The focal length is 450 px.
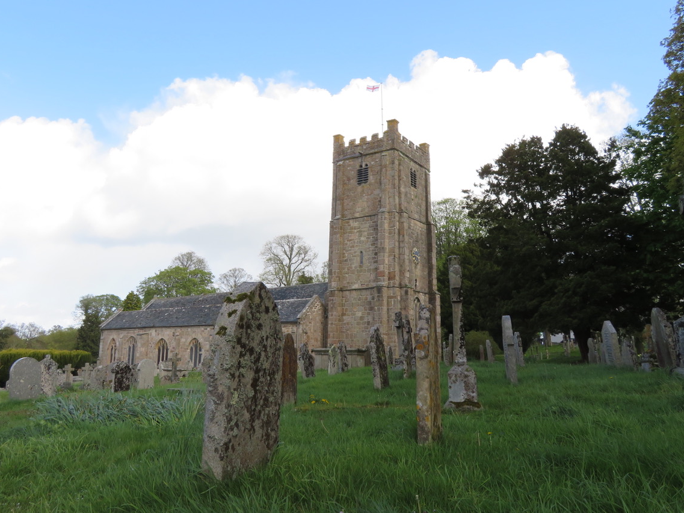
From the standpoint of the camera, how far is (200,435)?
4.33 metres

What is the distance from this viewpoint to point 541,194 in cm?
2117

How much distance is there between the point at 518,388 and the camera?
26.7 feet

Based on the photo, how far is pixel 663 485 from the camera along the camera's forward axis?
2.59 metres

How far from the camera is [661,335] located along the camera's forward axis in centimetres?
1018

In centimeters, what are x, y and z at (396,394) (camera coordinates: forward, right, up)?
(838, 100, -256)

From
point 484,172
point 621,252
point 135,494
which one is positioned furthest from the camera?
point 484,172

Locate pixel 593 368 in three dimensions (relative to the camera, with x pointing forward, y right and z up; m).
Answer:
(12.00, 6.68, -2.98)

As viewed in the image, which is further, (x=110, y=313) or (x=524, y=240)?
(x=110, y=313)

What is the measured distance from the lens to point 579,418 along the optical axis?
4598mm

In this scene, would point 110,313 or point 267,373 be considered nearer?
point 267,373

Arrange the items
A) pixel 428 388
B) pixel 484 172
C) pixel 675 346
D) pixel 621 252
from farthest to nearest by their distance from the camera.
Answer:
pixel 484 172
pixel 621 252
pixel 675 346
pixel 428 388

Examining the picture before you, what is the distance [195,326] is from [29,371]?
2105 cm

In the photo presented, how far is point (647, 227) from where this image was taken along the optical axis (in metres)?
18.9

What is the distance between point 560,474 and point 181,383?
9665mm

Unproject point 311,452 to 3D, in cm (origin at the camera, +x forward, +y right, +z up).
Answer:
(367, -24, -159)

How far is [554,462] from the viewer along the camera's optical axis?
3.28m

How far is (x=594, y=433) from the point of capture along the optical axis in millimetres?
3929

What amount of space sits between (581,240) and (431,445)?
1820 cm

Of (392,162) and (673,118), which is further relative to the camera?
(392,162)

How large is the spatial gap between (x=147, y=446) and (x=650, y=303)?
2059 cm

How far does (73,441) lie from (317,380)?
8.43m

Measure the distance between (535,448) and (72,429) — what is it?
15.9ft
